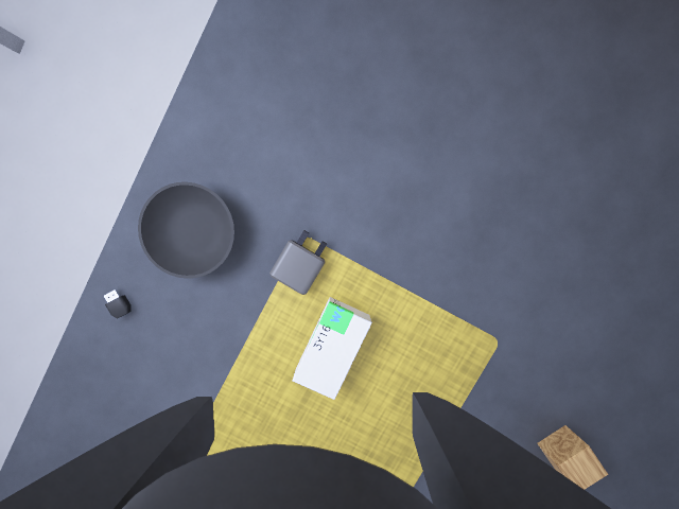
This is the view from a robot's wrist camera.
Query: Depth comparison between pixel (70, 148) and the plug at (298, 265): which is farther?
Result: Pixel (70, 148) is farther.
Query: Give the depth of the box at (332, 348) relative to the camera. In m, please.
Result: I'd say 0.335 m.
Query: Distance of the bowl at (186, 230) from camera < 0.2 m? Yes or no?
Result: no
